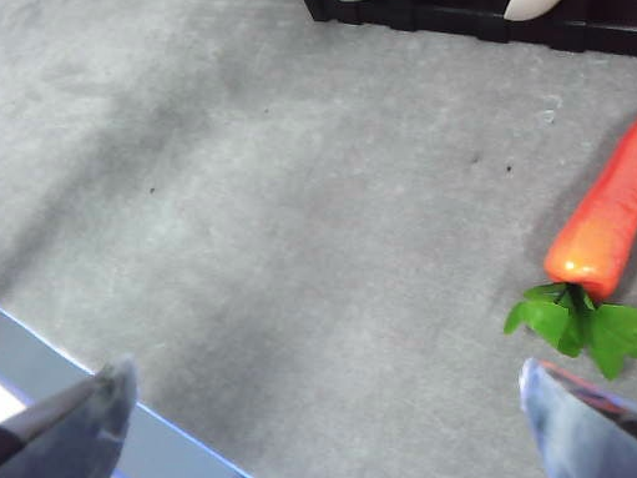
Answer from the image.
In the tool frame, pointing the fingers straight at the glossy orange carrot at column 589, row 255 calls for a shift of 0.136m right and 0.030m down.
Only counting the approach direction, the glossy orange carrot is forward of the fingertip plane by 0.166m.
